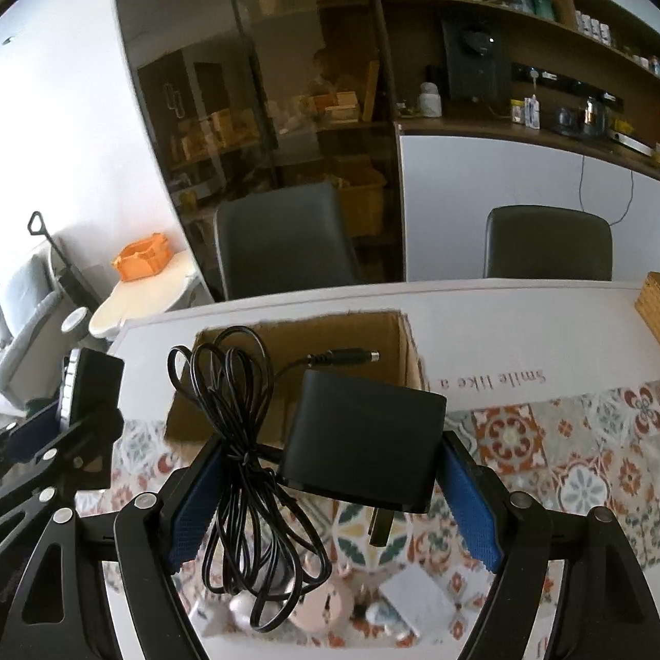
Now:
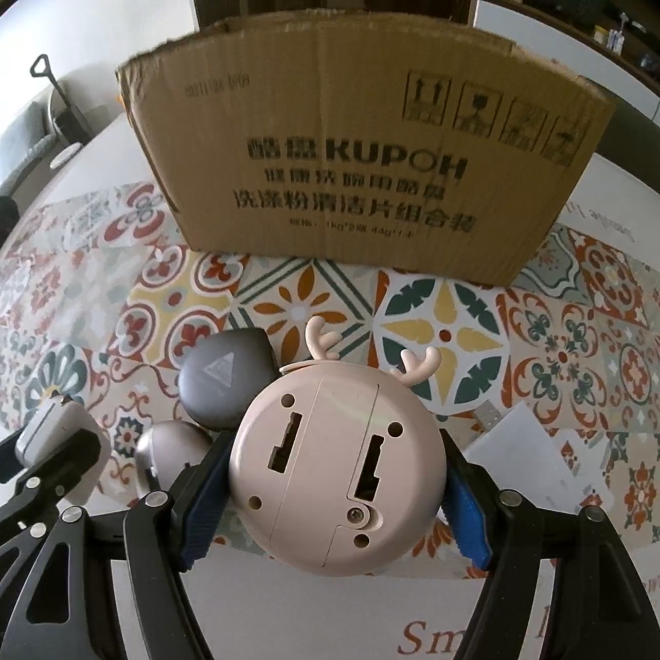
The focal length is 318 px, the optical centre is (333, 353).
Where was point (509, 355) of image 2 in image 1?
[412, 533]
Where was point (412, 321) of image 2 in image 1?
[354, 525]
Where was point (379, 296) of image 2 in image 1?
[334, 513]
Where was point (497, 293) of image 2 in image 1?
hidden
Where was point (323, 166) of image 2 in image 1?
hidden
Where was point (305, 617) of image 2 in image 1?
out of view
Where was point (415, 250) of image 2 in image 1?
hidden
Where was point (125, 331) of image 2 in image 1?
hidden
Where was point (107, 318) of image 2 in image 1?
hidden
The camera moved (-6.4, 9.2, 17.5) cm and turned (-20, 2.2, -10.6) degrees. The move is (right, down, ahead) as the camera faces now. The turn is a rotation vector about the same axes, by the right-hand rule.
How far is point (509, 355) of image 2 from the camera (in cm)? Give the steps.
In image 1: (412, 533)
Lens distortion: too large to triangulate
Depth by eye ≈ 17.7 cm
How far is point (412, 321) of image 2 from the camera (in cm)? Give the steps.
In image 1: (354, 525)
Lens distortion: too large to triangulate
Depth by eye ≈ 18.7 cm
